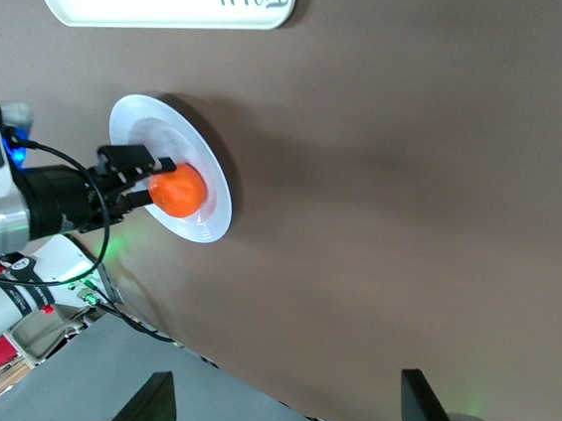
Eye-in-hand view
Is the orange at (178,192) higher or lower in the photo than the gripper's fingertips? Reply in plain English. In the photo, the orange at (178,192) appears higher than the gripper's fingertips.
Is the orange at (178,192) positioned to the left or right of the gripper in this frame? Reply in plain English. Left.
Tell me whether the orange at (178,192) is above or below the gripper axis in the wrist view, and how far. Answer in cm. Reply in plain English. Estimate: 7.7 centimeters up.
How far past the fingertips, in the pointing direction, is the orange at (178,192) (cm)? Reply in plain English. I'd say 35.3 centimeters.
